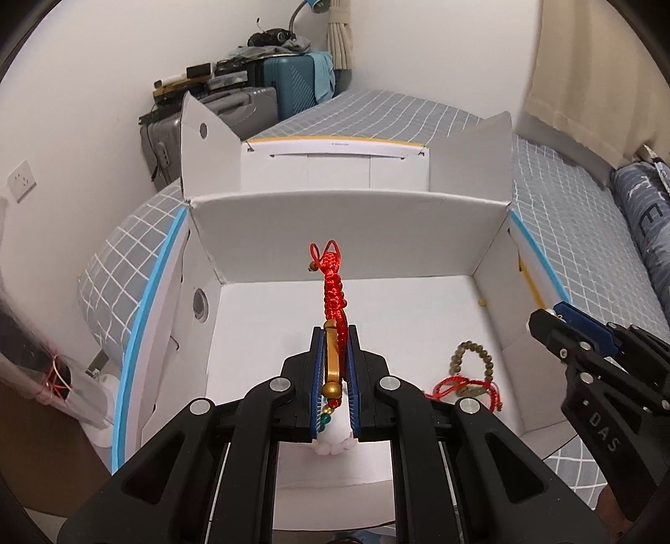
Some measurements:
So how far away from us is the surface at x=258, y=68 in this picture? Answer in centimetres. No need to be exact.
Answer: About 69cm
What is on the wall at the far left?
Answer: It is a white electrical socket.
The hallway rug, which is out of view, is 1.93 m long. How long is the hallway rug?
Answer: The hallway rug is 1.93 m long.
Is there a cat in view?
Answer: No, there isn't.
the open white box at x=348, y=234 further than 10cm from cam
(yes/no)
Answer: Yes
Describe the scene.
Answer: A black gripper with blue-lined fingers holds a red braided cord with beads above an open white box. A beaded bracelet with a red cord lies inside the box. Behind it are a bed with a grey and white grid-patterned cover, some suitcases and a beige curtain.
Does the gap between the lens and the surface at x=484, y=365 exceed 50cm? (yes/no)
Answer: No
